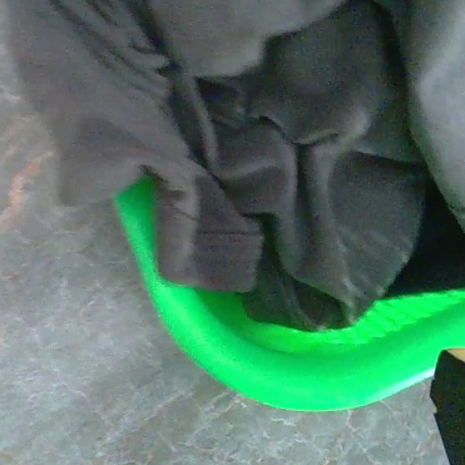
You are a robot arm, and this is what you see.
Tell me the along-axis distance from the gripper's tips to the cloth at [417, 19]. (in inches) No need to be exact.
That'd be 3 in.
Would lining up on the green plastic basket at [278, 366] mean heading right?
yes
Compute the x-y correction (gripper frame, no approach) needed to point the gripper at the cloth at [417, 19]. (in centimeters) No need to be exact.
It's 7 cm to the right and 6 cm up in the gripper's frame.
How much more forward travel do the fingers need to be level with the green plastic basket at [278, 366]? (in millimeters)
About 63 mm.
